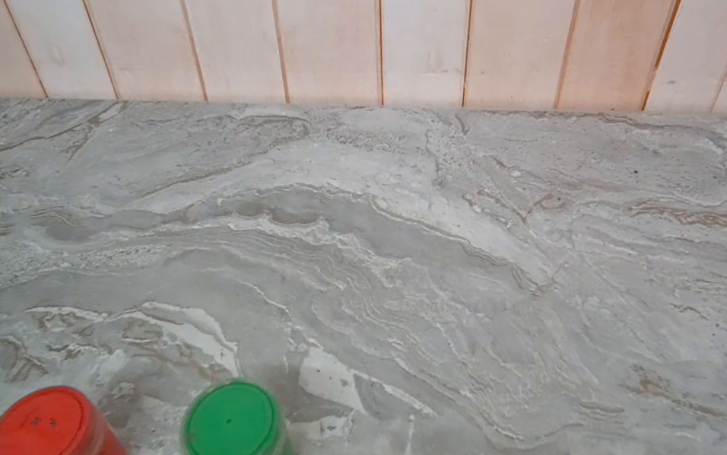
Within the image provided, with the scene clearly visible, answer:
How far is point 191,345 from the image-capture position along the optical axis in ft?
0.784

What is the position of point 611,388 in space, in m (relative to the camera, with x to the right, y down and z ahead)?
(0.105, 0.064, 0.204)

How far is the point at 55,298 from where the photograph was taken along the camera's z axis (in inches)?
10.56

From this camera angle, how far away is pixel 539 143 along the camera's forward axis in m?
0.341

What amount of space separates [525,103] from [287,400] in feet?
0.956

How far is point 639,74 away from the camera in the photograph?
373 mm

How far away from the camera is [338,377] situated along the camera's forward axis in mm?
220

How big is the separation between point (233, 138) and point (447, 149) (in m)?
0.149

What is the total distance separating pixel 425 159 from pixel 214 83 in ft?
0.652

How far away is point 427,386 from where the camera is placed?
0.695 ft

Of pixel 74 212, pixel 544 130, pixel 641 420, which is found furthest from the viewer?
pixel 544 130

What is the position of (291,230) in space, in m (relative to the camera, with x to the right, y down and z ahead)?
(-0.040, 0.003, 0.294)

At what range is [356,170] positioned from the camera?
0.331 m

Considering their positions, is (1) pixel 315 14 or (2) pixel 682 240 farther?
(1) pixel 315 14

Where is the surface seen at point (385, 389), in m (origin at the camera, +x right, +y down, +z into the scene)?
(0.009, 0.065, 0.213)

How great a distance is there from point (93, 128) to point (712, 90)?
0.453 meters

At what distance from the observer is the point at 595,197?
29.8cm

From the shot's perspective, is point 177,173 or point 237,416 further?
point 177,173

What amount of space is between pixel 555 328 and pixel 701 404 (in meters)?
0.064

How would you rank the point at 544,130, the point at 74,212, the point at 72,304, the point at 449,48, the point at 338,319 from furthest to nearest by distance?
the point at 449,48
the point at 544,130
the point at 74,212
the point at 72,304
the point at 338,319

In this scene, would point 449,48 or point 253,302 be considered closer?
point 253,302

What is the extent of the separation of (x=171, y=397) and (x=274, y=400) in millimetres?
70

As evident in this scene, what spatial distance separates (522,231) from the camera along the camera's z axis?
0.920ft
